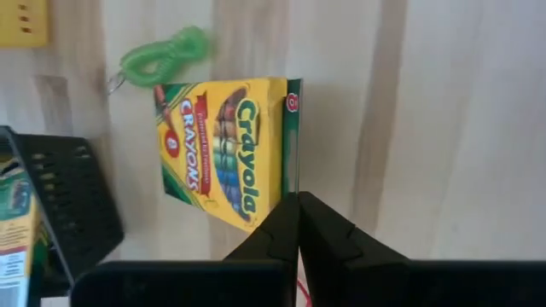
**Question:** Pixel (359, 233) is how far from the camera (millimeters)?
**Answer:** 71mm

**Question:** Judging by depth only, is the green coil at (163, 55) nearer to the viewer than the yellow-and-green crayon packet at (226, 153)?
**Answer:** Nope

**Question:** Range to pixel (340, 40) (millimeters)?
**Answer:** 136mm

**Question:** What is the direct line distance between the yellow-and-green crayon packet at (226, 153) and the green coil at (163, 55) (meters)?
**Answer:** 0.092m

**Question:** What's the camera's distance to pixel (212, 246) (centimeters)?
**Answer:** 19.7cm

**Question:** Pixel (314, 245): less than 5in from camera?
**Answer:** Yep

